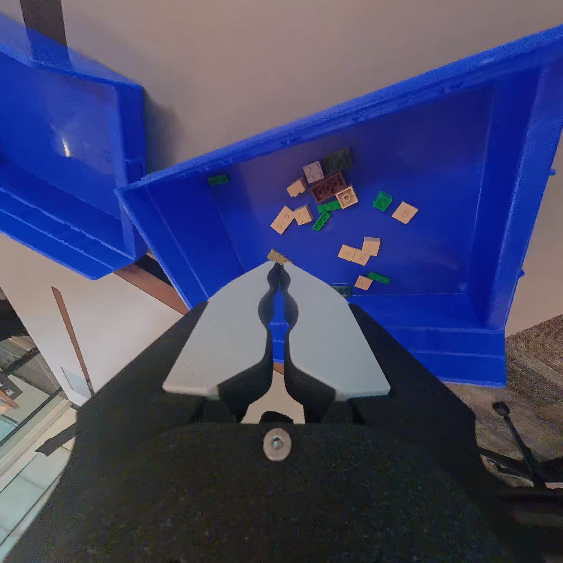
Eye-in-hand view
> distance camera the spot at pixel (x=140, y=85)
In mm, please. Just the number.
236
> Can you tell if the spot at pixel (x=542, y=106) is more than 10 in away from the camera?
no
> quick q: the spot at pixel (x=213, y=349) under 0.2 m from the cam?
yes
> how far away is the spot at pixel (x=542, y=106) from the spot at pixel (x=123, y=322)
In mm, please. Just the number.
560
